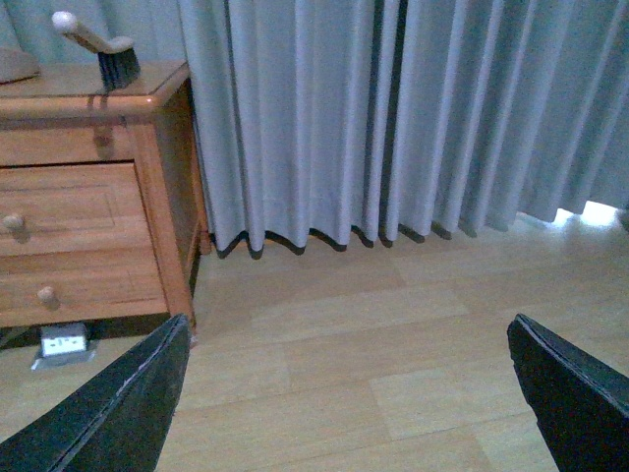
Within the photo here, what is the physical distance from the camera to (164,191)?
25.32 inches

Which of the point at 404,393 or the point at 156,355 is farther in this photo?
the point at 404,393

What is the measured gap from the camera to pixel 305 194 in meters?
0.98

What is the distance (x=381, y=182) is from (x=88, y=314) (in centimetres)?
75.2

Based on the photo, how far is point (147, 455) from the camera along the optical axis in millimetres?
81

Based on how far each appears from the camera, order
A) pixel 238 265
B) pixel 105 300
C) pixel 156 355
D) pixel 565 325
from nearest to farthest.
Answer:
pixel 156 355 < pixel 105 300 < pixel 565 325 < pixel 238 265

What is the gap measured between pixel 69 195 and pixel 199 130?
358 millimetres

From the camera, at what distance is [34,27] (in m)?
0.78

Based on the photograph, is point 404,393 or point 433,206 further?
point 433,206

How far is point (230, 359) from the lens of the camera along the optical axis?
0.82 meters

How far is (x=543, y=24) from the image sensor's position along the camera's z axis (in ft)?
2.89

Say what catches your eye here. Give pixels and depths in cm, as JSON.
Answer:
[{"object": "nightstand", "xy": [89, 226], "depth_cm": 63.5}]

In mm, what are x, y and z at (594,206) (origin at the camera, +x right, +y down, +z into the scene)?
(980, -122, 1359)

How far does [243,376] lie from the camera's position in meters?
0.79

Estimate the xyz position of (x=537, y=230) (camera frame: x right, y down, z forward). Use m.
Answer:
(0.718, -0.033, 1.255)

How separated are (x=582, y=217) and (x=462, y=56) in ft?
2.55

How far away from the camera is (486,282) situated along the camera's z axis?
1.04 m

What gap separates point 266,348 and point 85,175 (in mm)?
487
